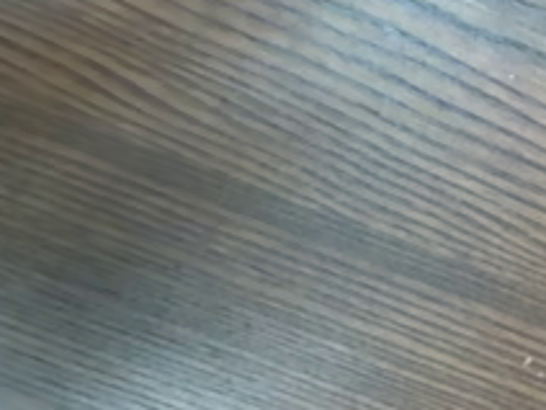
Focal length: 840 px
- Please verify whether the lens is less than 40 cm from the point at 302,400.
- Yes.
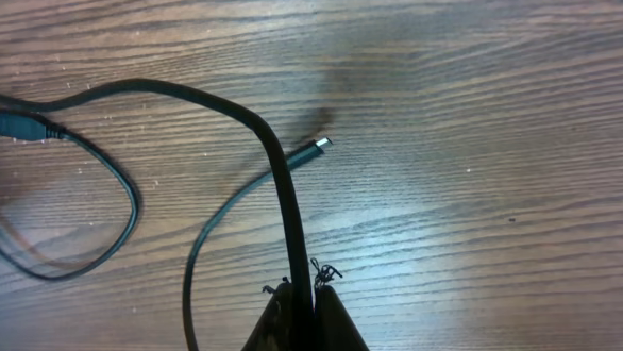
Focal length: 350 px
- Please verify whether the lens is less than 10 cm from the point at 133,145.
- No.
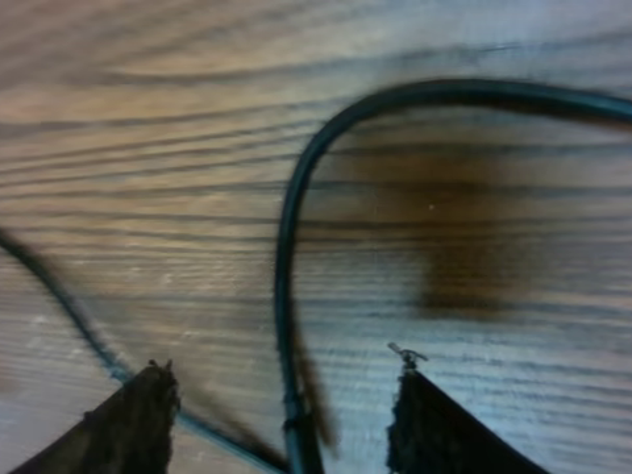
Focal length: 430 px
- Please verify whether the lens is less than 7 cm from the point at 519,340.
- No.
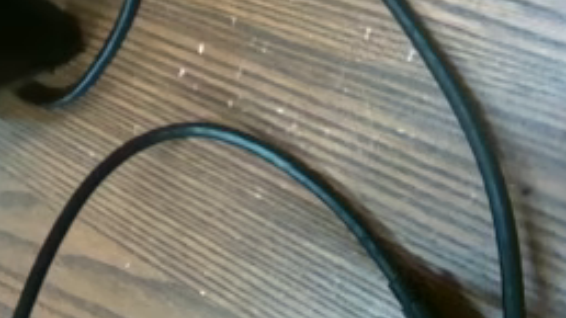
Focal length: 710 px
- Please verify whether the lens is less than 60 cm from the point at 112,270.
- Yes.
